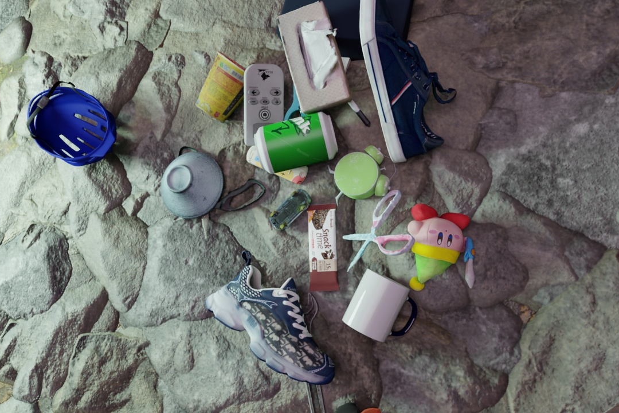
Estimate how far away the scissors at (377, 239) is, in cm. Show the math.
Edge pixels: (350, 263), (414, 242)
Real size parallel to the image plane ≈ 11.4 cm
Size in the image = √((414 − 350)² + (263 − 242)²) = 67 px
Focal length ≈ 530 px
Depth = focal length × real size / size in the image = 530 × 11.4 / 67 = 90.2 cm
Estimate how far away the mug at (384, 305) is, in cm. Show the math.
Edge pixels: (353, 295), (412, 324)
Real size parallel to the image plane ≈ 11.0 cm
Size in the image = √((412 − 353)² + (324 − 295)²) = 66 px
Depth = focal length × real size / size in the image = 530 × 11.0 / 66 = 88.3 cm
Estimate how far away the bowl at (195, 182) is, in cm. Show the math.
Edge pixels: (189, 147), (189, 218)
Real size parallel to the image plane ≈ 13.9 cm
Size in the image = 218 − 147 = 71 px
Depth = focal length × real size / size in the image = 530 × 13.9 / 71 = 103.8 cm
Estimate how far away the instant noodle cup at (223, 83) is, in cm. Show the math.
Edge pixels: (235, 62), (211, 116)
Real size parallel to the image plane ≈ 11.7 cm
Size in the image = √((235 − 211)² + (116 − 62)²) = 59 px
Depth = focal length × real size / size in the image = 530 × 11.7 / 59 = 105.1 cm
